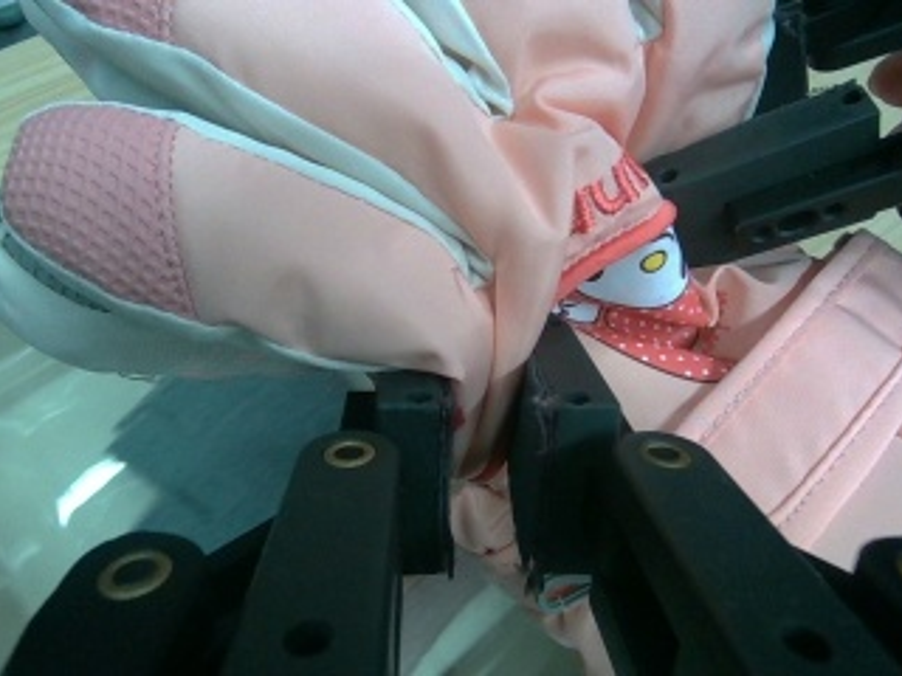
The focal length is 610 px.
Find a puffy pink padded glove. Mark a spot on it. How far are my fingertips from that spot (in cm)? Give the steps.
Where the fingertips would meet: pixel (466, 379), depth ≈ 11.4 cm
Puffy pink padded glove: pixel (336, 201), depth ≈ 7.6 cm
Ahead = object depth - fingertip depth = 7.6 - 11.4 = -3.8 cm
Right of the fingertips ≈ -1.9 cm
Down from the fingertips ≈ -2.4 cm
Total distance = √(ahead² + right² + down²) = √((-3.8)² + (-1.9)² + (-2.4)²) = 4.9 cm
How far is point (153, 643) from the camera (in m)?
0.047
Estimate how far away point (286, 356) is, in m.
0.083
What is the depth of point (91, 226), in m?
0.070
